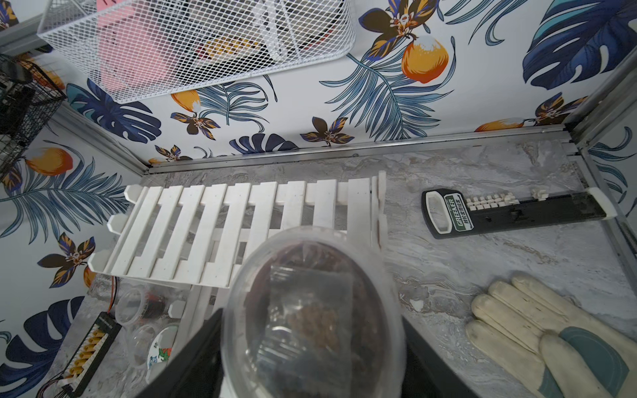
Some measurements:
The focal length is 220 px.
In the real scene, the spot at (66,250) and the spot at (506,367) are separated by 987 millimeters, point to point.
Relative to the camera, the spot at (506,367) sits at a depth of 328 millimeters.
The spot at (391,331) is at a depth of 74 millimeters.
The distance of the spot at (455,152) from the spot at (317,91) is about 335 millimeters.
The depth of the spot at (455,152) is 500 millimeters.
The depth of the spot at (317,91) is 481 millimeters.
